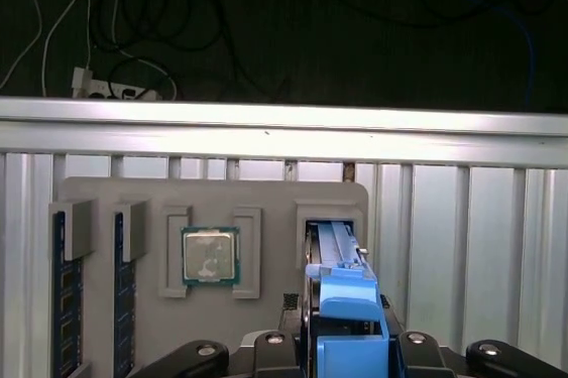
Query: Does a 0.02 m opening suffice to grasp the processor chip across its width? (Y/N)
Result: N
